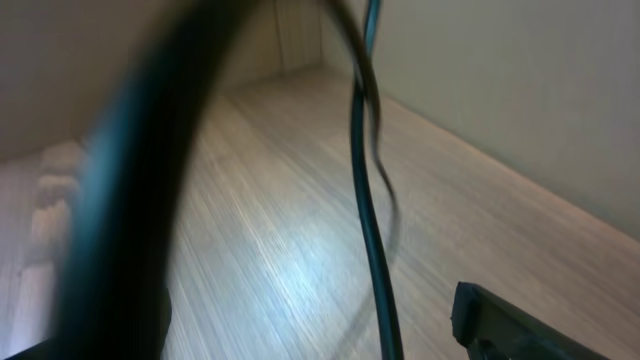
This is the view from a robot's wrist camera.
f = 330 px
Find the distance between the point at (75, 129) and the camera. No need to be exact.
In camera coordinates, the point at (75, 129) has a depth of 649 millimeters.
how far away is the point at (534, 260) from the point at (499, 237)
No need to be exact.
The direct distance between the point at (499, 237) and the point at (534, 260) works out to 43 millimeters.
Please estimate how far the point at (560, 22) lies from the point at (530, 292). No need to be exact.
A straight line from the point at (560, 22) to the point at (530, 292) would be 300 millimeters long.
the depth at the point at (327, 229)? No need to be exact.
The camera is separated from the point at (327, 229) by 423 millimeters.
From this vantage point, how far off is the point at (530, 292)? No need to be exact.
From the viewpoint of this photo, the point at (530, 292) is 336 millimeters away.
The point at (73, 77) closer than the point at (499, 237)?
no
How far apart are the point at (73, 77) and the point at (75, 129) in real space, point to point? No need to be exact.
The distance of the point at (73, 77) from the point at (75, 129) is about 106 millimeters.
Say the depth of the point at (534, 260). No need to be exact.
Seen from the camera, the point at (534, 260) lies at a depth of 364 millimeters.
